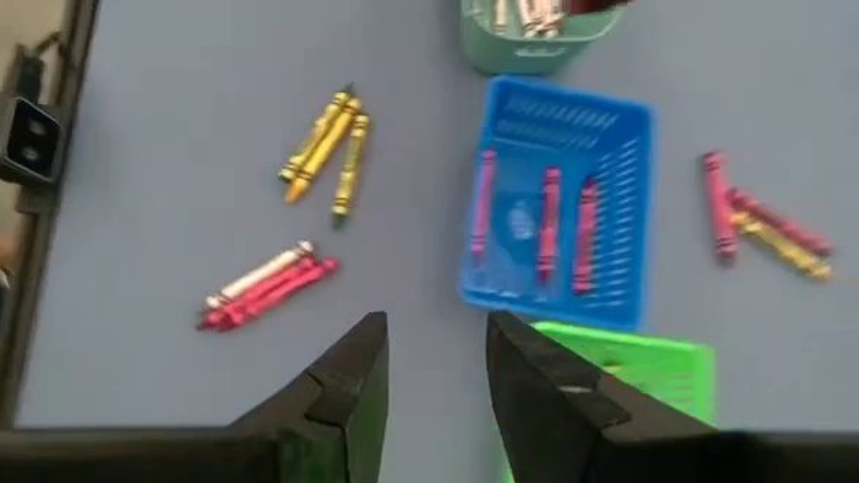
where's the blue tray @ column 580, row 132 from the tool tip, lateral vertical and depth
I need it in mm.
right 125, then up 22, then forward 254

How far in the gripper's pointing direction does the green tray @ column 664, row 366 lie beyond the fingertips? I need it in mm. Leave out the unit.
163

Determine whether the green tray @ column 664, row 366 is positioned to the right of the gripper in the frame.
yes

